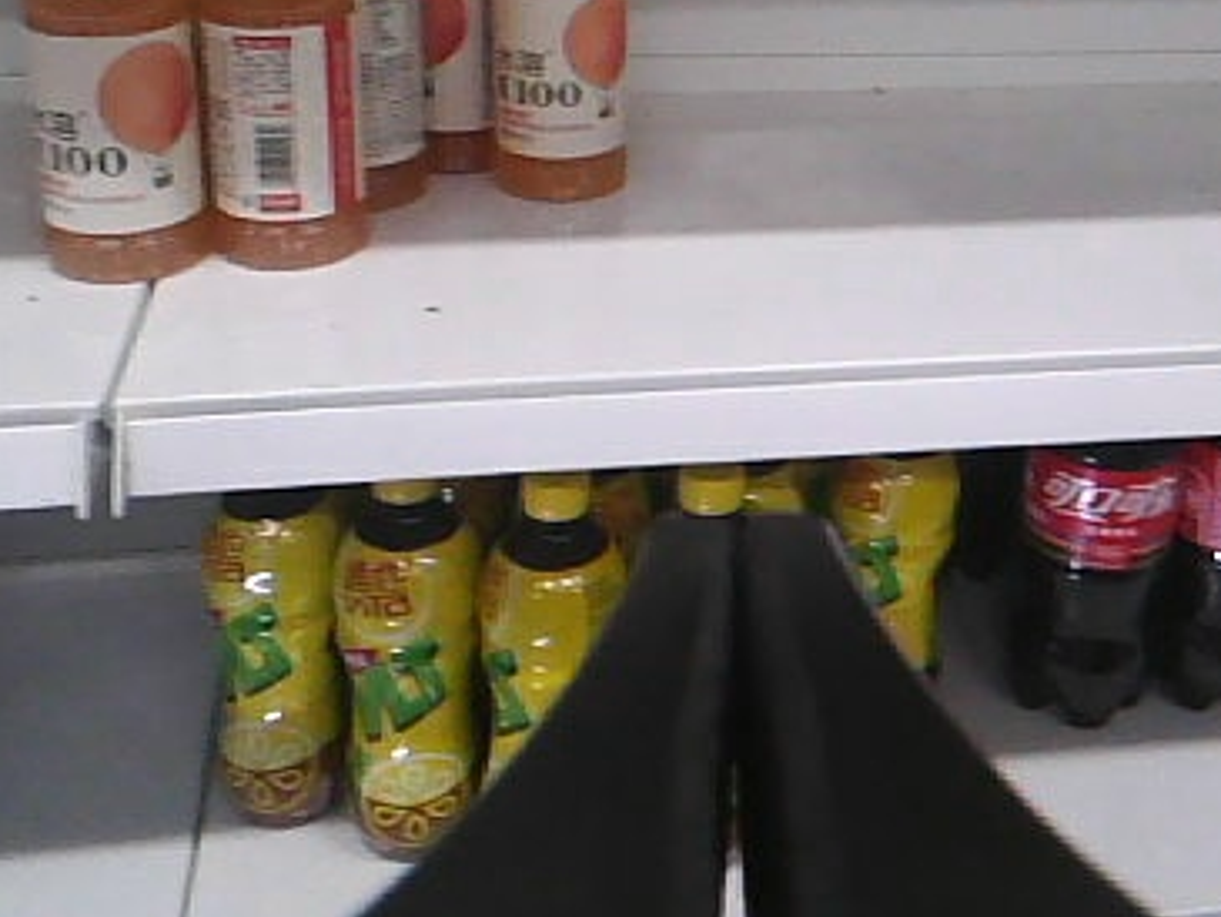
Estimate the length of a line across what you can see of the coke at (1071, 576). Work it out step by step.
Physical span ~ 6.8 cm
Edges: (1016, 568), (1148, 587)
Apparent span = sqrt((1148 - 1016)**2 + (587 - 568)**2) = 133 px
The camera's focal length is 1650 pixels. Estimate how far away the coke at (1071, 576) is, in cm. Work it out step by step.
Distance = focal length * physical span / apparent span = 1650 * 6.8 / 133 = 84.4 cm
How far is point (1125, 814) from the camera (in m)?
0.835
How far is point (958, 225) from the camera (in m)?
0.763
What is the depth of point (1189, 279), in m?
0.719
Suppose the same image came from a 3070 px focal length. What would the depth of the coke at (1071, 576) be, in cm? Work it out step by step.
Distance = focal length * physical span / apparent span = 3070 * 6.8 / 133 = 157.0 cm
